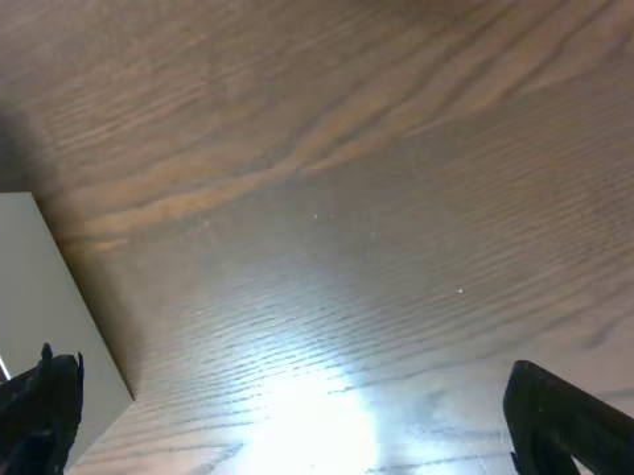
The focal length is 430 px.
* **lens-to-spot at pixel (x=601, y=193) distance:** 29.2 cm
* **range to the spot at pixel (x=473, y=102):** 29.1 cm
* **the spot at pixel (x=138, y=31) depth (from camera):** 30.1 cm
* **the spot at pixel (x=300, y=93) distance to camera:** 29.8 cm
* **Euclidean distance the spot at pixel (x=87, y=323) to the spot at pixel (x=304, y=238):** 18.2 cm
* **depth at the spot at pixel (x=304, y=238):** 31.1 cm
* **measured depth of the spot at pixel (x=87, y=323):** 32.3 cm
